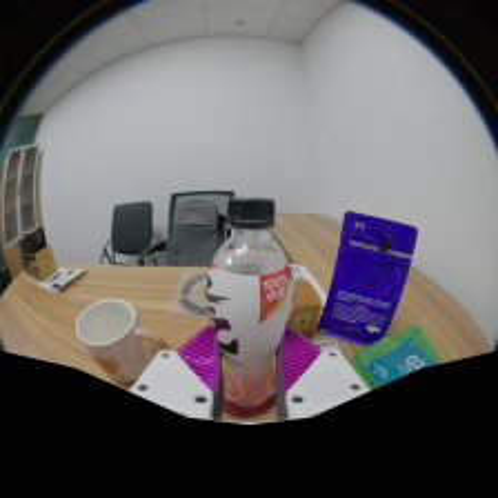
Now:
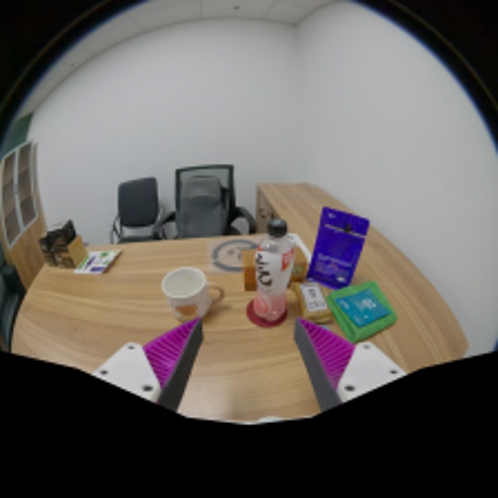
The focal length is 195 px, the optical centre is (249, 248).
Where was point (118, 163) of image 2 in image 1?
[117, 184]
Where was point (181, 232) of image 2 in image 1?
[170, 263]
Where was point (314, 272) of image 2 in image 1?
[331, 320]
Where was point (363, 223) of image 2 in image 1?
[409, 234]
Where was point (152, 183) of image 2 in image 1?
[147, 207]
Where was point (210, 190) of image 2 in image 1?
[205, 217]
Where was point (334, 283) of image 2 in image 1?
[362, 336]
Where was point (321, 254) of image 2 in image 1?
[342, 291]
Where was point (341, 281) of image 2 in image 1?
[373, 331]
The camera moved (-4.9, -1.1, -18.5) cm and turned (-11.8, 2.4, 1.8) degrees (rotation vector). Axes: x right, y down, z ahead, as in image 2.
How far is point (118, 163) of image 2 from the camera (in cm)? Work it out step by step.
Match in image 1: (117, 184)
Lens distortion: too large to triangulate
Depth: about 136.6 cm
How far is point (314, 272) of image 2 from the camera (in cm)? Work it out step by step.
Match in image 1: (331, 320)
Lens distortion: too large to triangulate
Depth: about 48.5 cm
